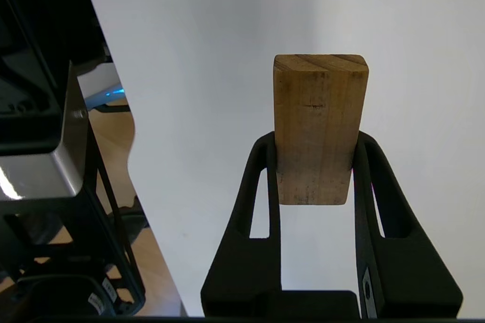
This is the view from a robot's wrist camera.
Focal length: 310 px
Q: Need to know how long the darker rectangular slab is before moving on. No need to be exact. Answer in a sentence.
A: My estimate is 57 mm.
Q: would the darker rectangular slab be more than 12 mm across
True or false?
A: true
